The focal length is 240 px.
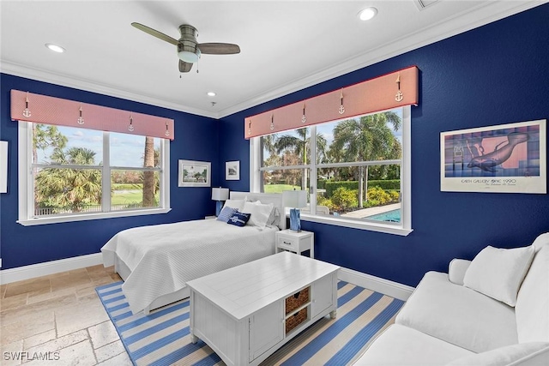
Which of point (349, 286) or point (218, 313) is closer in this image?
point (218, 313)

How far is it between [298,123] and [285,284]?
2.31 metres

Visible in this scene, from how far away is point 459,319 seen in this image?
137 centimetres

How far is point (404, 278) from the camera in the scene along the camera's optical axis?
2.52 meters

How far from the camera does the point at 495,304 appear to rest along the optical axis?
153 cm

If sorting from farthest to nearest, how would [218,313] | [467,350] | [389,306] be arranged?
[389,306] > [218,313] > [467,350]

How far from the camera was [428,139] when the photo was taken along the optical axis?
2.38 m

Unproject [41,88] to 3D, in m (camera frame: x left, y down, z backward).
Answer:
(3.09, -1.25, -3.16)

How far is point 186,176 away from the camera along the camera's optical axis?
461cm

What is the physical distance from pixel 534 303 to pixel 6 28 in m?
4.45

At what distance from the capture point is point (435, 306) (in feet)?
4.99

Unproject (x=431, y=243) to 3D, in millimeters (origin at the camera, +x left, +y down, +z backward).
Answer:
(-1549, 603, -2355)

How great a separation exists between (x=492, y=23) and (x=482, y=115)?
773 mm

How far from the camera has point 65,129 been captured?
11.3 feet

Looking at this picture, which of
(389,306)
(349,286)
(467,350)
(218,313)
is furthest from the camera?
(349,286)

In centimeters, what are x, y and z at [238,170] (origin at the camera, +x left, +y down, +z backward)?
(69, -25, -461)

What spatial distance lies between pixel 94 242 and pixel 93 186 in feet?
2.77

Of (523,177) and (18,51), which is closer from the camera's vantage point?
(523,177)

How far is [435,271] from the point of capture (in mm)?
2328

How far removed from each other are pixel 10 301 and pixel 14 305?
15cm

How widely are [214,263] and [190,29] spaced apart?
2401mm

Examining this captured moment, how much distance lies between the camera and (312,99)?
128 inches

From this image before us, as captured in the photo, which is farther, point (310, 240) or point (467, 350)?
point (310, 240)
